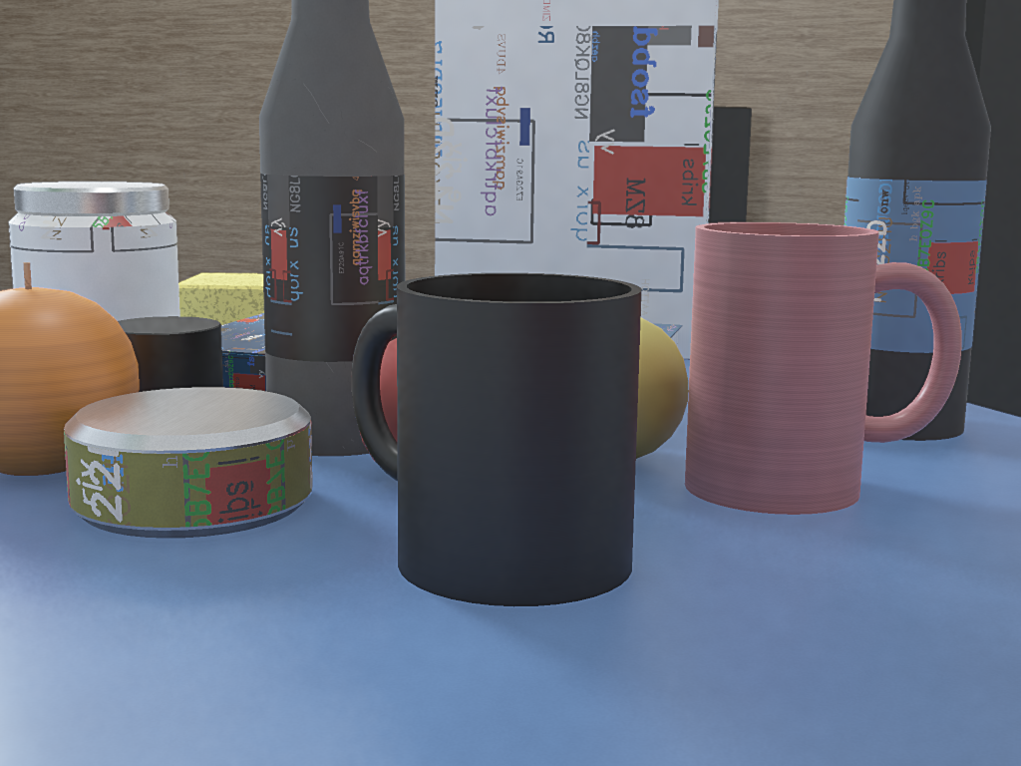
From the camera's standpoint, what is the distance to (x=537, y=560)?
1.157ft

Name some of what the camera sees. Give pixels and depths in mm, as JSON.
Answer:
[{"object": "mug", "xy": [797, 363], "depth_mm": 433}]

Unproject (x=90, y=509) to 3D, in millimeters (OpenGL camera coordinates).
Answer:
(-140, -42, -413)

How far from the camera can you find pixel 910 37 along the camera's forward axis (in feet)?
1.760

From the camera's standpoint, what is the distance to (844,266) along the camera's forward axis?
0.430 metres

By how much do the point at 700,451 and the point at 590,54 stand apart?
13.34 inches

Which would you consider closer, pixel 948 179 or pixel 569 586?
pixel 569 586

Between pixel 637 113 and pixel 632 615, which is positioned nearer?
pixel 632 615

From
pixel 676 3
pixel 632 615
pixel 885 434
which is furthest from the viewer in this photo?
pixel 676 3

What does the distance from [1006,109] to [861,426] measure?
1.870 meters

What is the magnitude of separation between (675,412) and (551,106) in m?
0.297

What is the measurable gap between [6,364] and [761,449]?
0.272 m

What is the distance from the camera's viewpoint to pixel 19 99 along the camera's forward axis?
12.239 feet

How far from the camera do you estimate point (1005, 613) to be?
1.163 ft

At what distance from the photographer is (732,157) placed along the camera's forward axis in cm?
307.2

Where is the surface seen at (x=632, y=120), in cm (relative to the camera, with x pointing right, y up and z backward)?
(7.1, 15.3, -72.2)

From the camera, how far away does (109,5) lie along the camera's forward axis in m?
3.600

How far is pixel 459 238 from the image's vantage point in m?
0.755
